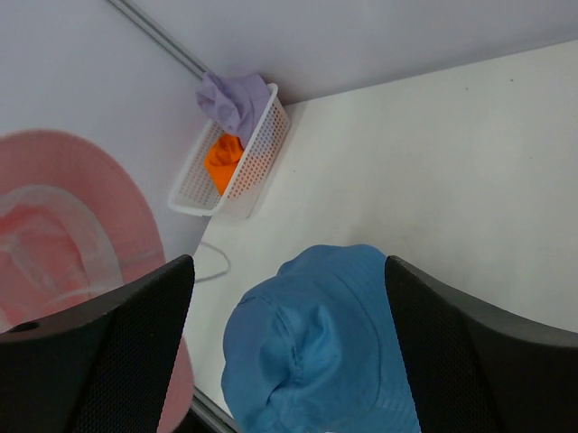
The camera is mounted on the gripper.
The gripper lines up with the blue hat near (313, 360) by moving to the right.
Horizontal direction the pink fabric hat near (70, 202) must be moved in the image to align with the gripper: right.
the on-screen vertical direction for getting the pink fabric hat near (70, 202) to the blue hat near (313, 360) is down
